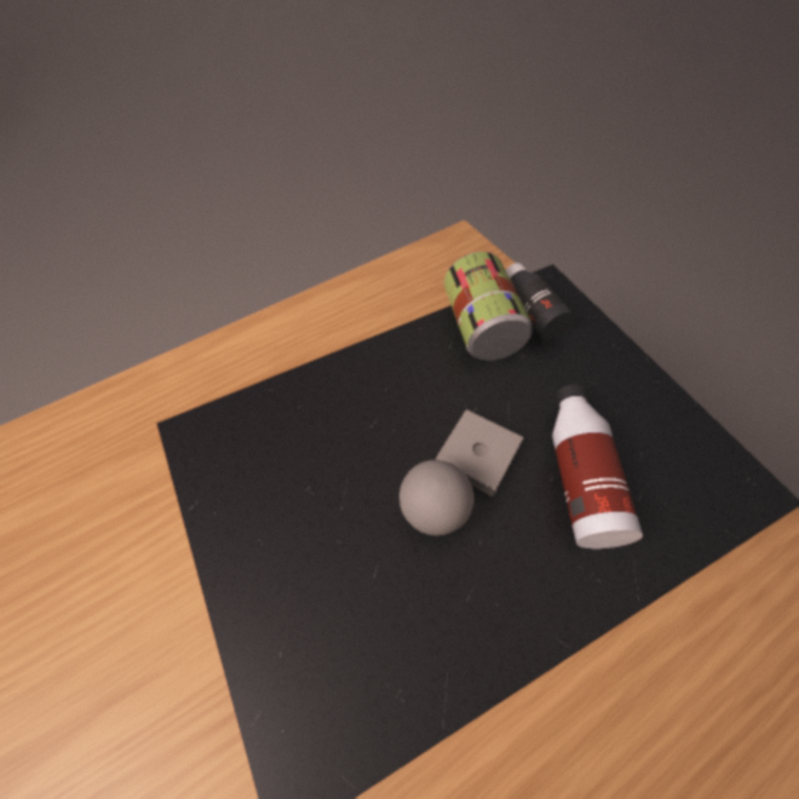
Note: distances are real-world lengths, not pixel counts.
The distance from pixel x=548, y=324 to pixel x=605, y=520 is 9.4 inches.
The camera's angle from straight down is 33 degrees.
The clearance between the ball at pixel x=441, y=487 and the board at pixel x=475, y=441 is 0.4 inches.
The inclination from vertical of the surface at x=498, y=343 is 0 degrees.
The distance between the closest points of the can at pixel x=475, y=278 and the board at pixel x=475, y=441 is 2.8 inches.
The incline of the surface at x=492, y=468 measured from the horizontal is 0 degrees.
